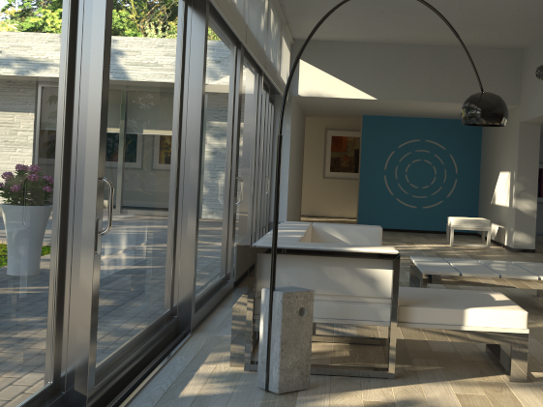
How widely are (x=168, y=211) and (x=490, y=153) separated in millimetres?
10960

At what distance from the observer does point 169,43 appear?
492 cm

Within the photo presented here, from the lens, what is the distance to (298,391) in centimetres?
410

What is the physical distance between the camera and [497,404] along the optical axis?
3.97 m

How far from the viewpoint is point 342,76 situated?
42.2ft

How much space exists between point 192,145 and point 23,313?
2370 millimetres

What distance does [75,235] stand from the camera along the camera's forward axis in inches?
138

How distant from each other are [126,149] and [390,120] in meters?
12.6

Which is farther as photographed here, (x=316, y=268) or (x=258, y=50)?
(x=258, y=50)

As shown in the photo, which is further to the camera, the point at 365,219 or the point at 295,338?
the point at 365,219

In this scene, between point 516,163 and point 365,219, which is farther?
point 365,219

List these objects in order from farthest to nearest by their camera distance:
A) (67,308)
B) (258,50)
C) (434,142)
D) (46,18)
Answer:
(434,142) → (258,50) → (67,308) → (46,18)

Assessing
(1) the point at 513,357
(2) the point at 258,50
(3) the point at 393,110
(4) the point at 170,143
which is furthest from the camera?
(3) the point at 393,110

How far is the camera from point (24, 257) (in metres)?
3.10

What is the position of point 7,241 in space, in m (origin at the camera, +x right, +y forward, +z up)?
(-0.88, 2.93, -0.13)

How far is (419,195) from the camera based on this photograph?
16225 millimetres

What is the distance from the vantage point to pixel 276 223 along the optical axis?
4.02 m

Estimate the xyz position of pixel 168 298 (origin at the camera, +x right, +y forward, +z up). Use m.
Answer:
(-0.62, 5.31, -0.58)

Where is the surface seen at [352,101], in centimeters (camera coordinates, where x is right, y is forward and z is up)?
(129, 1349, 161)

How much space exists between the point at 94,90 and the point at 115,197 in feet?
2.07

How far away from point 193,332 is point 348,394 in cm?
159

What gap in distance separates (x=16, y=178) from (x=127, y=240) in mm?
1250

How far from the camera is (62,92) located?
3399 millimetres
